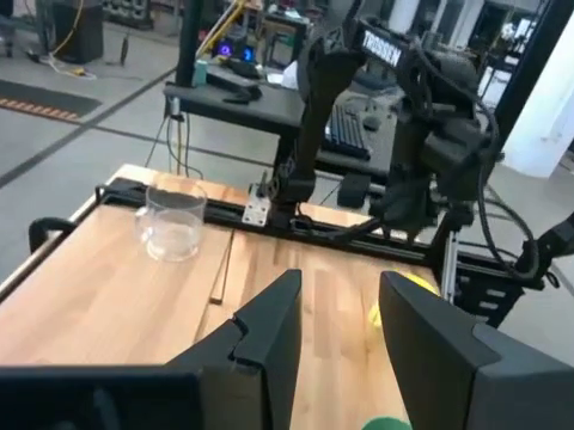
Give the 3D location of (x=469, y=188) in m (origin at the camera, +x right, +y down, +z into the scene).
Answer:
(0.201, -0.030, 0.417)

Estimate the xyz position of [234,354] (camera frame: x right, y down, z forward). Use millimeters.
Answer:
(-8, 22, 62)

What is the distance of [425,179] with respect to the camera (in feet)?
1.545

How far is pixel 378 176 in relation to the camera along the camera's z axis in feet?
4.106

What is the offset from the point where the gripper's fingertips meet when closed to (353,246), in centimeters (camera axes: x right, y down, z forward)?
(13.5, 5.2, 76.5)

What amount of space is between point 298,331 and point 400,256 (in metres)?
0.857

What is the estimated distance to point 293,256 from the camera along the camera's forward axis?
808 millimetres

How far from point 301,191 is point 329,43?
0.281 metres

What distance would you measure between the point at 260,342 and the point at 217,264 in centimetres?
66.0

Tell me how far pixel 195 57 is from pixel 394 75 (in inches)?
38.28

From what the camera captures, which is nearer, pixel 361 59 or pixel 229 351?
pixel 229 351

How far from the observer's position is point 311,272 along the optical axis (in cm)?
77.2

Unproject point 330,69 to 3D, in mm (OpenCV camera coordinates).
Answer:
(71, -234, 623)

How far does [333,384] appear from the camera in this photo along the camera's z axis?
1.854 ft

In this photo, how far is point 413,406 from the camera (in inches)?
3.17

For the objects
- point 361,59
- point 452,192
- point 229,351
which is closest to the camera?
point 229,351

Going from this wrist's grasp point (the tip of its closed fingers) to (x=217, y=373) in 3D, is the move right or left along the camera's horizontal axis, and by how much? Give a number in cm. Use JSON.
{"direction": "left", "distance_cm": 2.3}

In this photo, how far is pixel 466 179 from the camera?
41.2 cm

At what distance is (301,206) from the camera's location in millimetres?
995

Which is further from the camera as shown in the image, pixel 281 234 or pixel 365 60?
pixel 281 234

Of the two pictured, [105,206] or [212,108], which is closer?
[105,206]

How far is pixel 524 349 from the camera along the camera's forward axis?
6.0 centimetres

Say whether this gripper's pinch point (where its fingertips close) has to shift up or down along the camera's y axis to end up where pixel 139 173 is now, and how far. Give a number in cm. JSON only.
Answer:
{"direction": "up", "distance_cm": 11.2}

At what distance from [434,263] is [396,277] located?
87.3 cm

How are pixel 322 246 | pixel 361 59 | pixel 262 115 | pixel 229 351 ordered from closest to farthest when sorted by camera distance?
pixel 229 351, pixel 361 59, pixel 322 246, pixel 262 115

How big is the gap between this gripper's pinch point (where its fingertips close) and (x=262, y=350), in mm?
50

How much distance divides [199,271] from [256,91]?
2.853 ft
